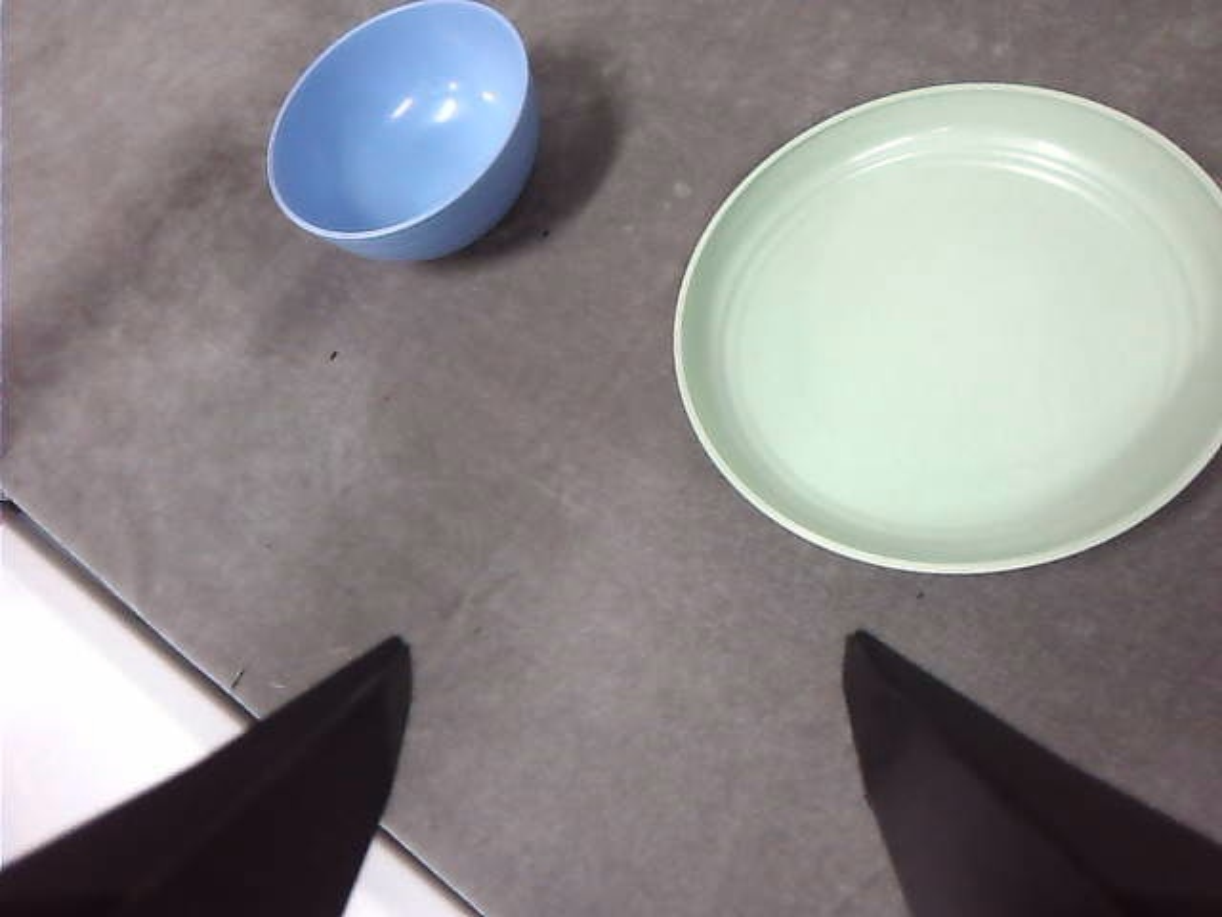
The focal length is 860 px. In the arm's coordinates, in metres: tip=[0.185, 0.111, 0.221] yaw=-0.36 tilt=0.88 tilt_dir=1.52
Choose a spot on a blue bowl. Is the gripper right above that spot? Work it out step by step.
Blue bowl: pixel (405, 128)
Where the gripper would land: (824, 787)
Offset right in the picture ≈ -0.179 m
Offset up in the picture ≈ 0.322 m
Picture right, in the arm's axes = (cos(yaw), sin(yaw)) = (cos(-0.36), sin(-0.36)) = (0.936, -0.352)
Picture up, in the arm's axes = (-sin(yaw), cos(yaw)) = (0.352, 0.936)
Move = offset right · picture right + offset up · picture up = -0.179 · (0.936, -0.352) + 0.322 · (0.352, 0.936) = (-0.054, 0.364) m
Target = tip + move = (0.185, 0.111) + (-0.054, 0.364) = (0.131, 0.475) m
Length of the move = √((-0.054)² + 0.364²) = 0.368 m
Lined up (within 0.02 m)? 0.368 ≥ 0.02, so no
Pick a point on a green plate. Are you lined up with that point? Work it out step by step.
Green plate: pixel (953, 325)
Where the gripper would land: (824, 787)
Offset right in the picture ≈ 0.066 m
Offset up in the picture ≈ 0.167 m
Picture right, in the arm's axes = (cos(yaw), sin(yaw)) = (cos(-0.36), sin(-0.36)) = (0.936, -0.352)
Picture up, in the arm's axes = (-sin(yaw), cos(yaw)) = (0.352, 0.936)
Move = offset right · picture right + offset up · picture up = 0.066 · (0.936, -0.352) + 0.167 · (0.352, 0.936) = (0.121, 0.133) m
Target = tip + move = (0.185, 0.111) + (0.121, 0.133) = (0.306, 0.244) m
Length of the move = √(0.121² + 0.133²) = 0.180 m
Lined up (within 0.02 m)? 0.180 ≥ 0.02, so no
